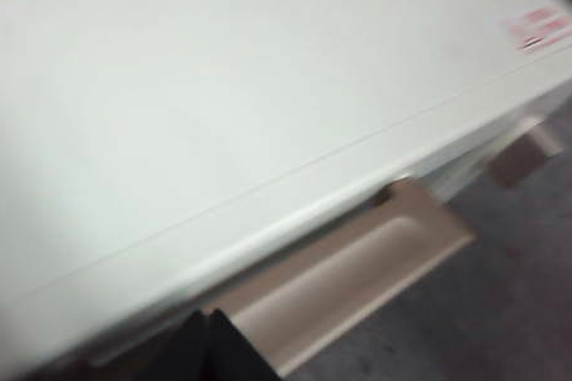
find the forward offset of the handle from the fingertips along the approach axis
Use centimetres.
2.2 centimetres
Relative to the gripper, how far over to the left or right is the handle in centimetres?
2.4 centimetres right
